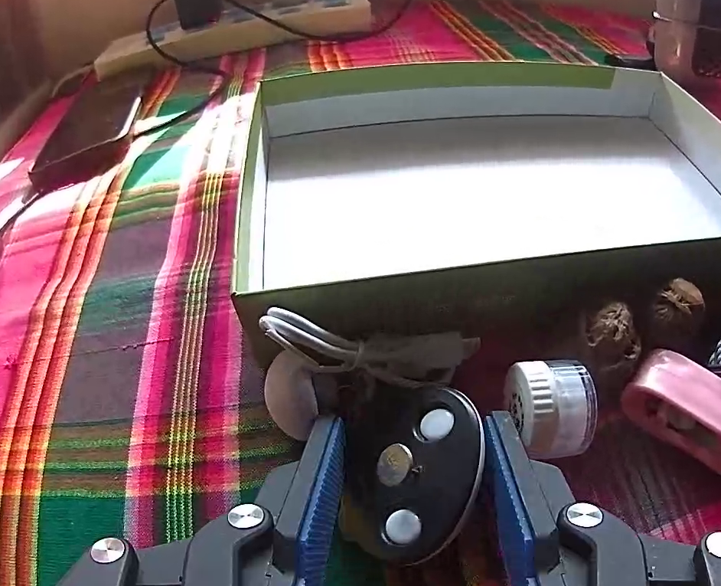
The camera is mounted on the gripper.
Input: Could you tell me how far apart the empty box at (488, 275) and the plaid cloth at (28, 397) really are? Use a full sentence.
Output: Measured point to point, the empty box at (488, 275) and the plaid cloth at (28, 397) are 17.5 cm apart.
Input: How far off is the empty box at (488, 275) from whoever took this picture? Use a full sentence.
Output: The distance from the camera to the empty box at (488, 275) is 13.2 cm.
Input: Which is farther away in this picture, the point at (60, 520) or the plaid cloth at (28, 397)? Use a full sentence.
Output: From the camera's viewpoint, the farther of the point at (60, 520) and the plaid cloth at (28, 397) is the plaid cloth at (28, 397).
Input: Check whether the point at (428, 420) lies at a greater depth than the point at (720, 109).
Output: no
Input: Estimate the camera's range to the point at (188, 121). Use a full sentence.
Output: In this image, the depth of the point at (188, 121) is roughly 27.6 cm.
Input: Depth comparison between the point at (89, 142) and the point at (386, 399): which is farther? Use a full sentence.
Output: Of the pair the point at (89, 142) and the point at (386, 399), the one farther out is the point at (89, 142).
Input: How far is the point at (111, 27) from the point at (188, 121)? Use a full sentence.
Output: The 3D distance between the point at (111, 27) and the point at (188, 121) comes to 29.7 cm.
